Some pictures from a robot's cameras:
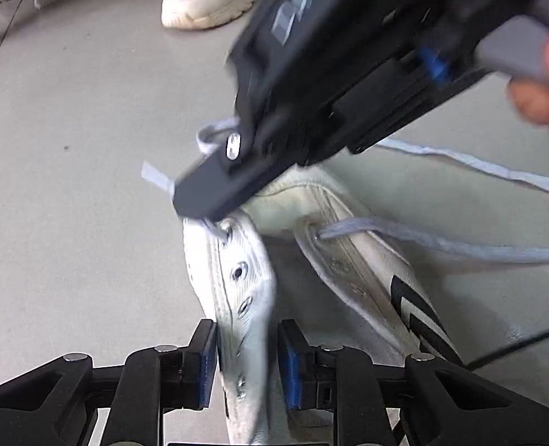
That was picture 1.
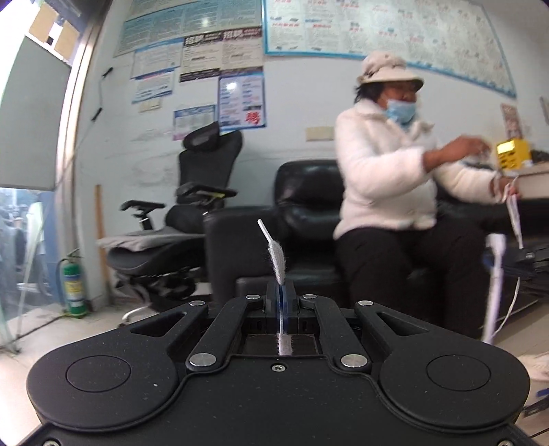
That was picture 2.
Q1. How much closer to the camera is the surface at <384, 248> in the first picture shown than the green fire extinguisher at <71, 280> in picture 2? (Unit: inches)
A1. 39.9

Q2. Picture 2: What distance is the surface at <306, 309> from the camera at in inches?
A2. 4.3

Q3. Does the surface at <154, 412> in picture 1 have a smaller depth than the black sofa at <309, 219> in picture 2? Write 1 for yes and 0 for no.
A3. 1

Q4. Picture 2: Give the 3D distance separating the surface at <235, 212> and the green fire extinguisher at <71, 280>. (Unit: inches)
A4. 54.2

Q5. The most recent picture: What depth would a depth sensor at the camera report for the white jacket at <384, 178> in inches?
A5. 24.1

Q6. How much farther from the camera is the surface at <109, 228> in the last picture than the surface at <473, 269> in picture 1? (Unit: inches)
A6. 52.0

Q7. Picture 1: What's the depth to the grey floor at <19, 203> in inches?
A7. 10.8

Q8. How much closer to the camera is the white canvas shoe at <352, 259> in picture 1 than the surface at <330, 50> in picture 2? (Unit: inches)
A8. 49.8

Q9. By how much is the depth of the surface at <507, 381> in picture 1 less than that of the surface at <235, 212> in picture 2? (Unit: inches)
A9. 18.2

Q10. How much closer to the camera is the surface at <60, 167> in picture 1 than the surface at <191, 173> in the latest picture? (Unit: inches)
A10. 42.0

